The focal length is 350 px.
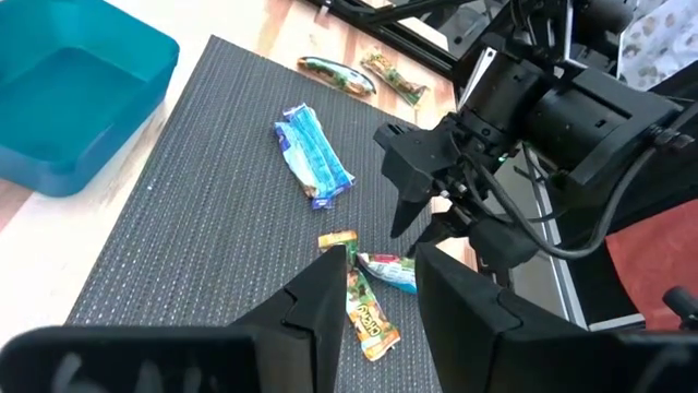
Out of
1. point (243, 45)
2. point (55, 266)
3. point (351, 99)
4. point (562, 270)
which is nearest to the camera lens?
point (55, 266)

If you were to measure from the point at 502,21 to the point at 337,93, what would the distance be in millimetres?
362

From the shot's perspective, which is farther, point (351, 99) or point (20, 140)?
point (351, 99)

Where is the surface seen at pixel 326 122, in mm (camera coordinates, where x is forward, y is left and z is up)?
(506, 36, 111)

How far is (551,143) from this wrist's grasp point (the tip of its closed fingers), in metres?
0.195

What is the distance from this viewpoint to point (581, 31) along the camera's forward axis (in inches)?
9.67

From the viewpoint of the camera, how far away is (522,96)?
262 mm

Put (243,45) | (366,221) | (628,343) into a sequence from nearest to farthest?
(628,343)
(366,221)
(243,45)

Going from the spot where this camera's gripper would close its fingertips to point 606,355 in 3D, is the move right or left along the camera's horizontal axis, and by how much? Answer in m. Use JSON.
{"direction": "right", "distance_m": 0.017}

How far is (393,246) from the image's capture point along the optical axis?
448 millimetres

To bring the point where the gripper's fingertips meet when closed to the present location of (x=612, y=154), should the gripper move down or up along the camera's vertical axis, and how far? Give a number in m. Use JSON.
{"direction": "up", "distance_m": 0.047}

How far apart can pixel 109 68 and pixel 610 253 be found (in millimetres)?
2250

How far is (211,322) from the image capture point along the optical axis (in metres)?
0.307

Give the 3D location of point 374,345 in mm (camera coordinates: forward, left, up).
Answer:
(356, -23, -147)

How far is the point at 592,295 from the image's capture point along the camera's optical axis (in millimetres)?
1899

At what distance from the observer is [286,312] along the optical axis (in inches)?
2.55

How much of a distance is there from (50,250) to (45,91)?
0.167 metres

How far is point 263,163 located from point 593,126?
0.325 m

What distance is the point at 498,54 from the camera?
0.277 m

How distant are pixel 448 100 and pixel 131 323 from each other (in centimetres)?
64.4

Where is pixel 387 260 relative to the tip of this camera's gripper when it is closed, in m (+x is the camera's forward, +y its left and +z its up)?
(0.286, -0.030, -0.048)

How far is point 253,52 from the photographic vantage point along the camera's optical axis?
50.9 cm

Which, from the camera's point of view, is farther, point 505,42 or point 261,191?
point 261,191

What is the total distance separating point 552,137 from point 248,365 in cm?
26.2

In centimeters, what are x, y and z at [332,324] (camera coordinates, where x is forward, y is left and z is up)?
(7.6, 0.4, -2.7)

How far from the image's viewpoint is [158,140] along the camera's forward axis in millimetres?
369
